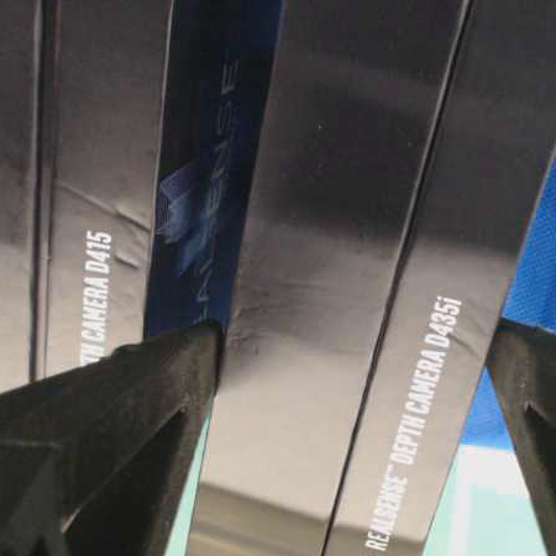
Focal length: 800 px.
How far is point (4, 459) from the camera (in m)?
0.089
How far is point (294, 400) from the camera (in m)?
0.155
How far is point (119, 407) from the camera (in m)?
0.107
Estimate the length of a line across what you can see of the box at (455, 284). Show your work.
True size ≈ 1.9 cm
Opposite edges: (403, 268), (503, 300)
Apparent size = √((503 − 403)² + (300 − 268)²) = 105 px
